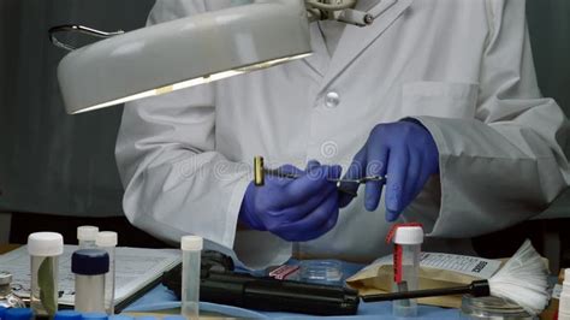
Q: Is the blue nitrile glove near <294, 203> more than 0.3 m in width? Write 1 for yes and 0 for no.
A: 0
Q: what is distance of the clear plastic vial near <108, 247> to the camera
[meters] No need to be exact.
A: 1.2 m
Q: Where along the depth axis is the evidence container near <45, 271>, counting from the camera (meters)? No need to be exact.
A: 1.2 m
